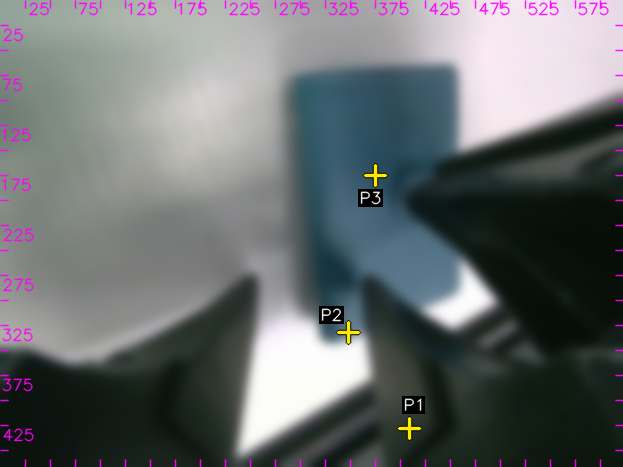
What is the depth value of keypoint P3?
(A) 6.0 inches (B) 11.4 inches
A
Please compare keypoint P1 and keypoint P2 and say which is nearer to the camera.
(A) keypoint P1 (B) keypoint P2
A
